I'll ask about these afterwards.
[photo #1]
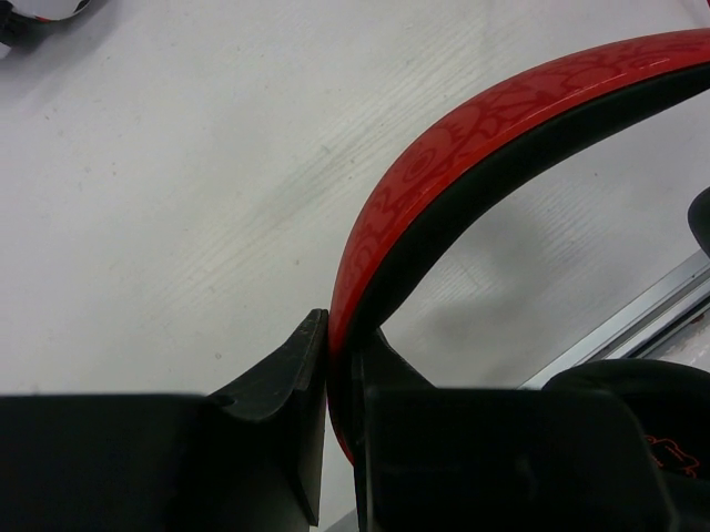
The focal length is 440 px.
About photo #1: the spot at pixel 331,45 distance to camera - 280 mm.
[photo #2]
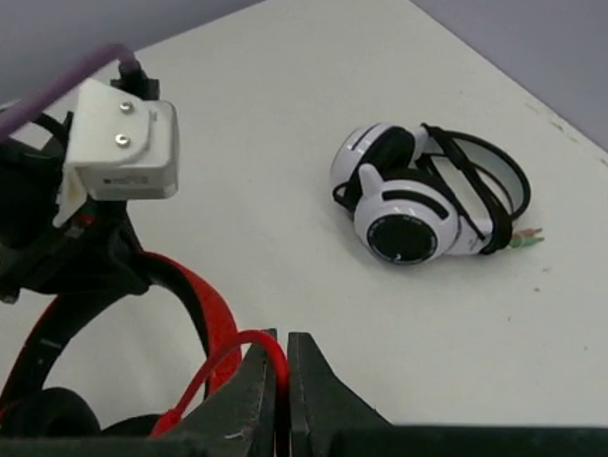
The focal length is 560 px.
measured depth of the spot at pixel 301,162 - 645 mm.
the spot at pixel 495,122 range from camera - 687 mm.
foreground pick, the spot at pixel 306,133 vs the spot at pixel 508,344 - The spot at pixel 508,344.
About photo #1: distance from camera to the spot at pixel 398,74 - 281 mm.
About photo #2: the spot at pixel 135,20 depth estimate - 773 mm.
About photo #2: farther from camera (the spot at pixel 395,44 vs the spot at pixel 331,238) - The spot at pixel 395,44.
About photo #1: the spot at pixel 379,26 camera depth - 278 mm.
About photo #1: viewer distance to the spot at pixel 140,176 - 290 mm.
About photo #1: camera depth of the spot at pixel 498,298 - 293 mm.
